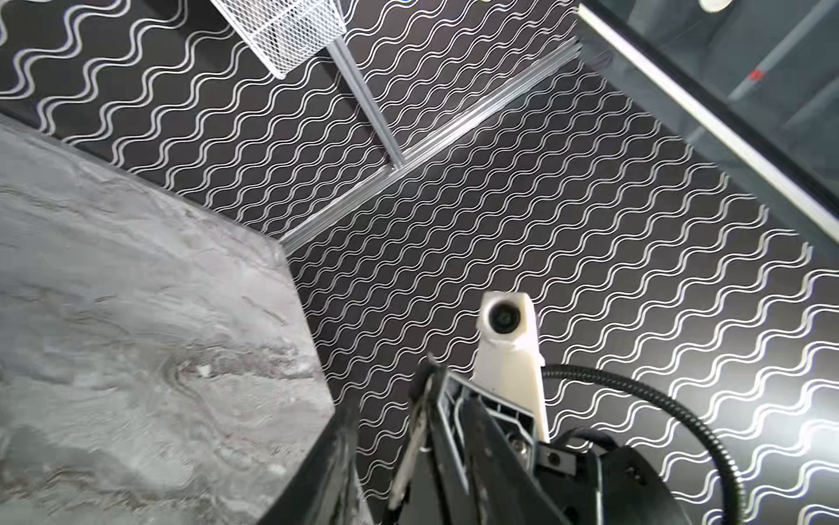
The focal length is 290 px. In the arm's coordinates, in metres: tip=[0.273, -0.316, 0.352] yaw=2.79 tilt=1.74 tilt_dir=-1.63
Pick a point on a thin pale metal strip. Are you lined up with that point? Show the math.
Thin pale metal strip: at (409, 456)
Going straight down, the gripper lands: below the image
Offset right in the image ≈ 0.021 m
Offset up in the image ≈ 0.013 m
Image right, in the arm's axes = (cos(yaw), sin(yaw)) = (cos(2.79), sin(2.79)) = (-0.939, 0.344)
Image up, in the arm's axes = (-sin(yaw), cos(yaw)) = (-0.344, -0.939)
Move = offset right * image right + offset up * image up = 0.021 * (-0.939, 0.344) + 0.013 * (-0.344, -0.939) = (-0.024, -0.005) m
Target = tip + move = (0.273, -0.316) + (-0.024, -0.005) = (0.249, -0.321) m
Distance to move = sqrt((-0.024)^2 + (-0.005)^2) = 0.025 m
Lined up (within 0.02 m)? 0.025 >= 0.02, so no
